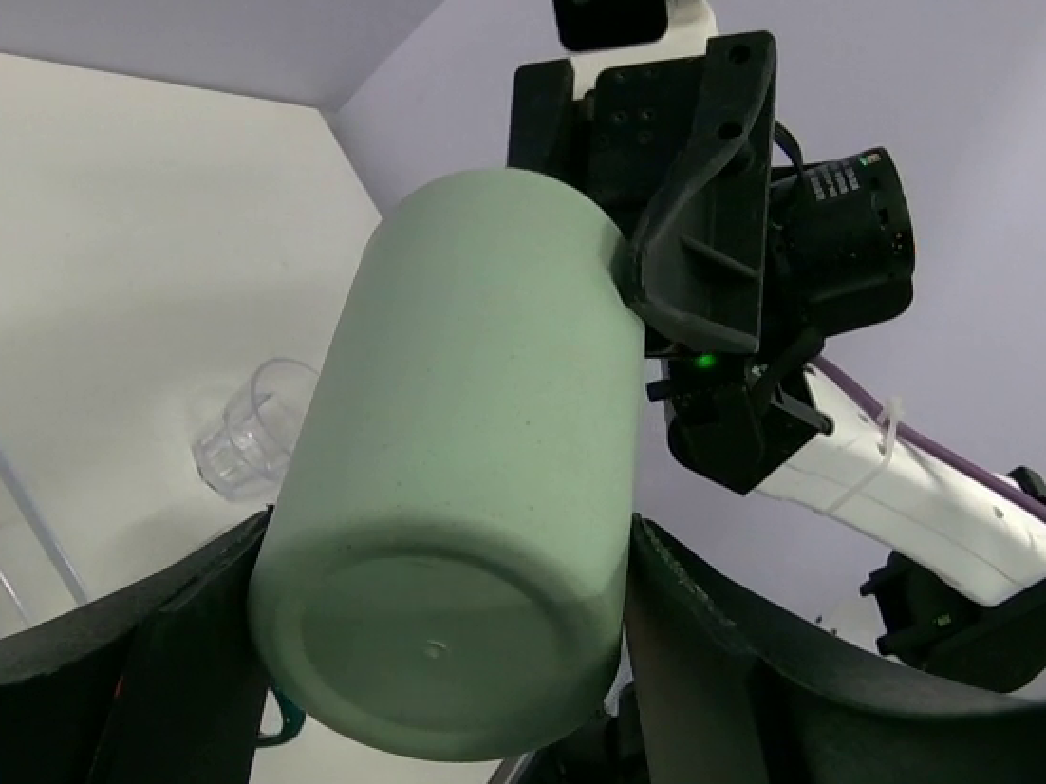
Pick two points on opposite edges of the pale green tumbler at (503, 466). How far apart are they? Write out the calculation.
Real size ≈ 5.9 cm
Endpoints: (297, 449), (632, 478)
Size in the image = √((632 − 297)² + (478 − 449)²) = 336 px
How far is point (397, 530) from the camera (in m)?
0.108
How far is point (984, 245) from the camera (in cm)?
68.3
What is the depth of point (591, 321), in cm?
15.2
